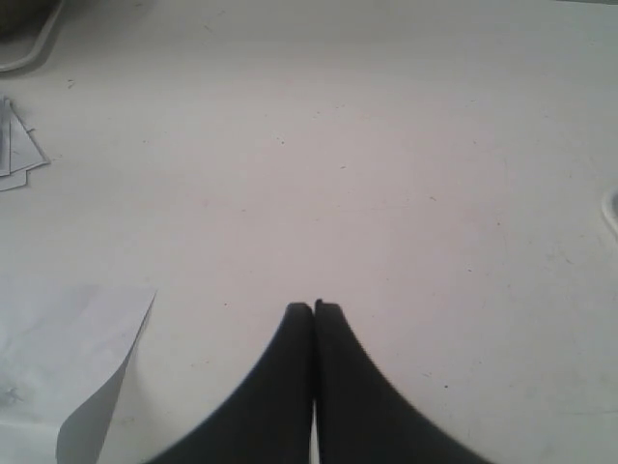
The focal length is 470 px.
- the spot at pixel (246, 280) or the spot at pixel (16, 75) in front: The spot at pixel (246, 280)
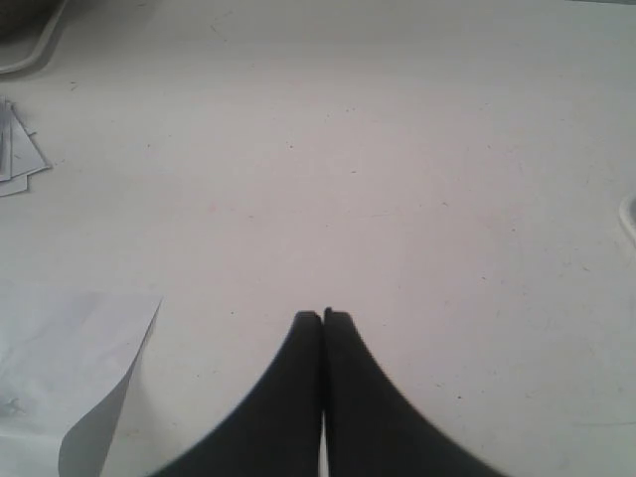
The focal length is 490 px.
- the spot at pixel (552, 446) or the spot at pixel (205, 118) in front: The spot at pixel (552, 446)
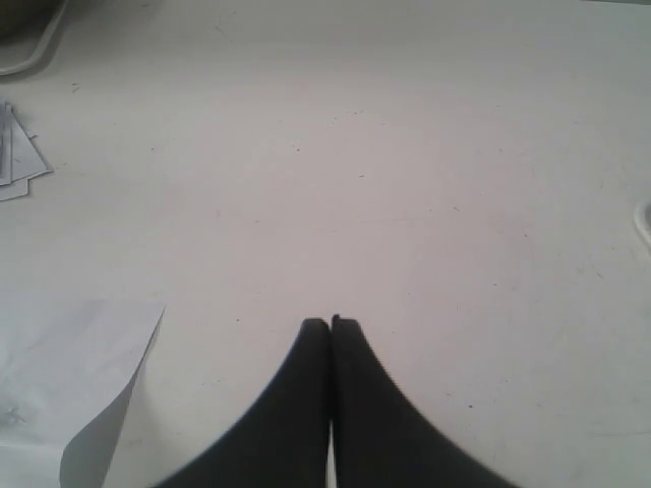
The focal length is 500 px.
- the spot at pixel (146, 122) or the spot at pixel (150, 456) in front: The spot at pixel (150, 456)
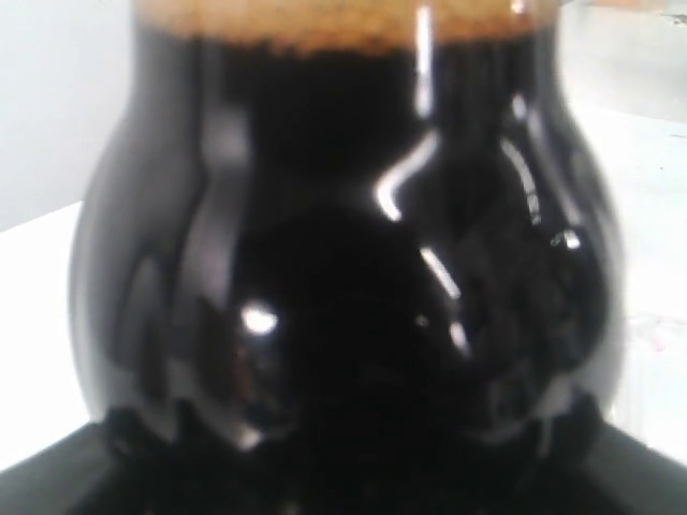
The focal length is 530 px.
- the spot at pixel (30, 422) or the spot at pixel (103, 37) in front: The spot at pixel (30, 422)
